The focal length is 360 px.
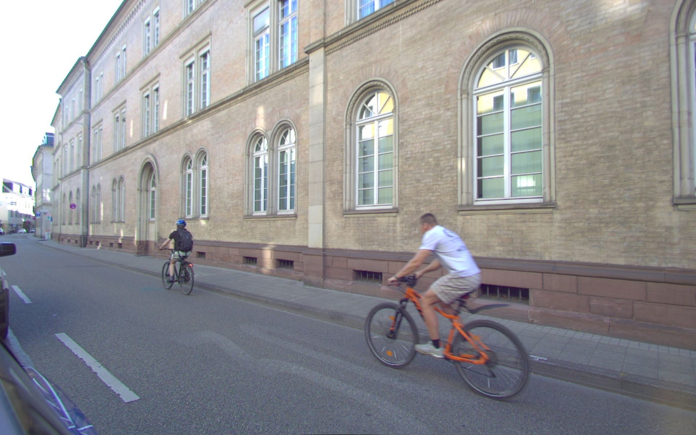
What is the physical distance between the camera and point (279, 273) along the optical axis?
10.4 metres

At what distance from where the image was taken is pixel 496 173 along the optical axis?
6.74m

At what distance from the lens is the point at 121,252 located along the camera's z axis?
68.6ft

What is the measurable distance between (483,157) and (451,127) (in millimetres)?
783

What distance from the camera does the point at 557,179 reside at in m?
5.41

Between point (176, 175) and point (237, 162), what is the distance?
205 inches

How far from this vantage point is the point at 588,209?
5.12 metres

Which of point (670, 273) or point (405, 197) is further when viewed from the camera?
point (405, 197)

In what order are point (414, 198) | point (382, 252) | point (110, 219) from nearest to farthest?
point (414, 198), point (382, 252), point (110, 219)

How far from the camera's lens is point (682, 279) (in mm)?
4361

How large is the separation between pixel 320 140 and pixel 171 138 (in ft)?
34.9

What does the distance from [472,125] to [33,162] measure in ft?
262

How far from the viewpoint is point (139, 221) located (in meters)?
19.4

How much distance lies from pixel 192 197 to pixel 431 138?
440 inches

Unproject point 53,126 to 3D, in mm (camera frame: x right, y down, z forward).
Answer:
(-34096, -10276, 42677)

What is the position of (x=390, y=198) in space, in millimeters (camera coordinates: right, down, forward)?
(1104, -392, 8361)

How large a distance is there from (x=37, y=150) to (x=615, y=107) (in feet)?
224

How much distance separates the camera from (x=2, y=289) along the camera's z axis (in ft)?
14.9

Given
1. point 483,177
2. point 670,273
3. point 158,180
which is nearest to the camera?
point 670,273

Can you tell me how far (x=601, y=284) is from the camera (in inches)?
193

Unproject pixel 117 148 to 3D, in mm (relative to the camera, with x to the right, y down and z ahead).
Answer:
(-14589, -4278, 23427)

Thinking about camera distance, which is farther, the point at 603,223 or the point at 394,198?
the point at 394,198

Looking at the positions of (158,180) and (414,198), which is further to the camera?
(158,180)
